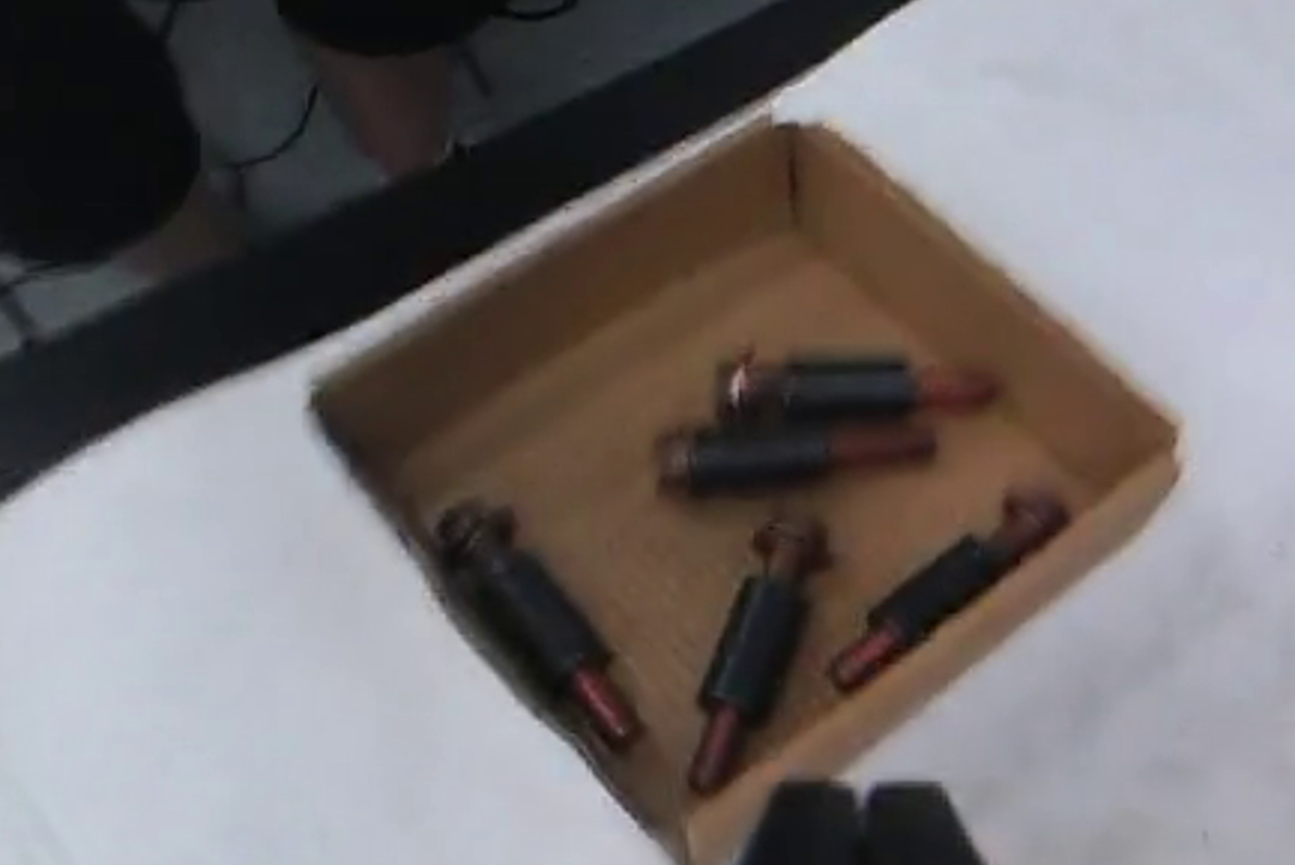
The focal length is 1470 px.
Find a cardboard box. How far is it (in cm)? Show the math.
Location: (593, 363)
Edge pixels: (482, 657), (979, 253)
Span in the image = √((979 − 482)² + (657 − 253)²) = 640 px
Actual span ≈ 15.7 cm
Depth = focal length × actual span ÷ span in the image = 1470 × 15.7 ÷ 640 = 36.1 cm
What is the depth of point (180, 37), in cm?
140.1
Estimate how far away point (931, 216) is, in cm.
37.7
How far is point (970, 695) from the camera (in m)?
0.356
